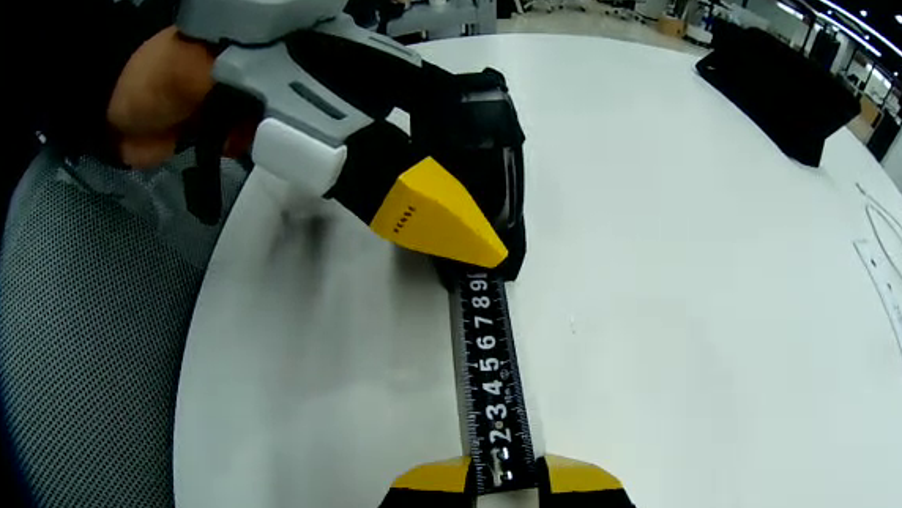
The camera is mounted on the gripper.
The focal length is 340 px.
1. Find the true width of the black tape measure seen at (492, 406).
2.3 cm
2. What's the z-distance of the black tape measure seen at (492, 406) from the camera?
11.9 cm
